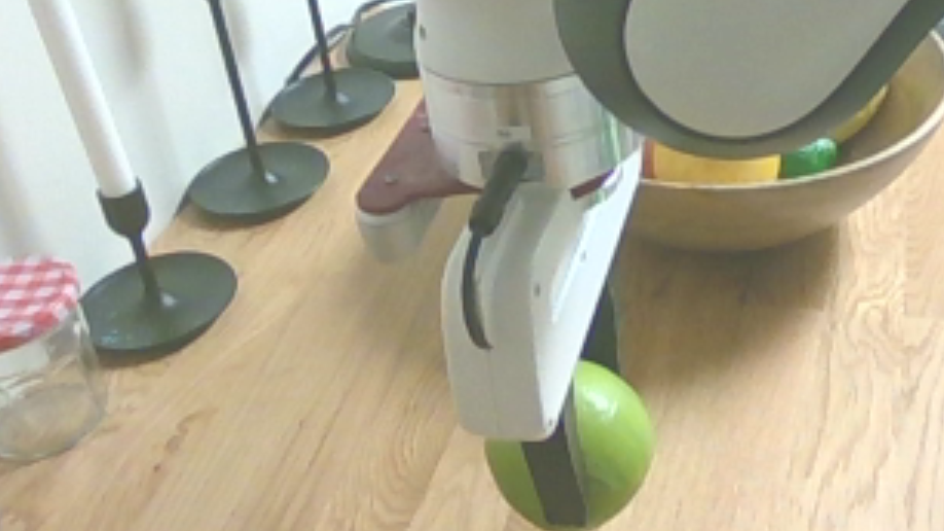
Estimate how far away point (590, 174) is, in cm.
46.7
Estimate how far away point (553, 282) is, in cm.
46.4
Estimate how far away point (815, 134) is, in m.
0.355
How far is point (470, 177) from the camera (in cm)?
47.1
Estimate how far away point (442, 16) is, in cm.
44.4
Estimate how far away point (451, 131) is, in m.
0.465
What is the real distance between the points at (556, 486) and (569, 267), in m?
0.119
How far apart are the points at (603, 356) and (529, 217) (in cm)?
16.7
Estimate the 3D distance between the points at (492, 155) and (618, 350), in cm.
17.6
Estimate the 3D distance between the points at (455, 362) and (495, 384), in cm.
1.6
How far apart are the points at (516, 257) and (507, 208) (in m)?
0.023
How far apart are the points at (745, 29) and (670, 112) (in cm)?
3.4
